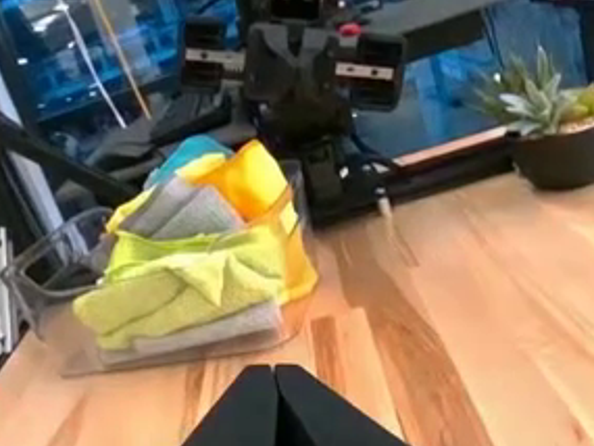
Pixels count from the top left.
how far away is the spot at (586,107) from the spot at (34,257)
(in meters) Round it. Use a full sentence.

The spot at (34,257) and the spot at (586,107) sit about 0.53 meters from each other.

Does the spot at (586,107) lie farther from the camera than the spot at (592,3)? Reply YES or NO.

NO

between the spot at (184,397) and the spot at (315,117) which is further from camera
Use a full sentence.

Of the spot at (184,397) and the spot at (315,117), the one farther from the camera is the spot at (315,117).

Say the depth of the spot at (34,257). (in meters) Round it. Use a full sentence.

Measured from the camera, the spot at (34,257) is 0.65 meters away.

